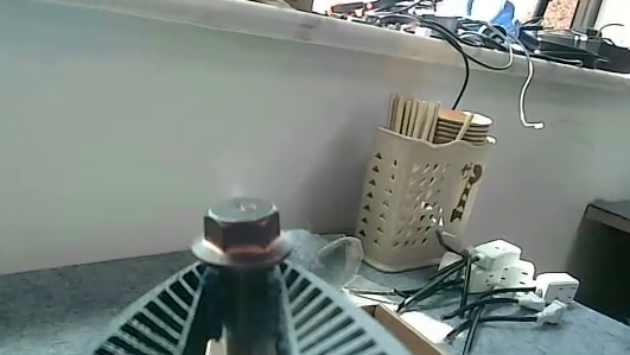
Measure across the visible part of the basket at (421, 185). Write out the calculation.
Physical size ≈ 15.2 cm
Edges: (402, 270), (433, 145)
Size in pixels = √((433 - 402)² + (270 - 145)²) = 129 px
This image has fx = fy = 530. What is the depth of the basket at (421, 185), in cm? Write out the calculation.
Depth = focal length · physical size / size in pixels = 530 · 15.2 / 129 = 62.4 cm
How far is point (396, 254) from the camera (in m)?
0.620
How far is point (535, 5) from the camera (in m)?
1.144
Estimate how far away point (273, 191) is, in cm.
62.2
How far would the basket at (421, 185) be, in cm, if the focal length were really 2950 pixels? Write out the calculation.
Depth = focal length · physical size / size in pixels = 2950 · 15.2 / 129 = 347.6 cm
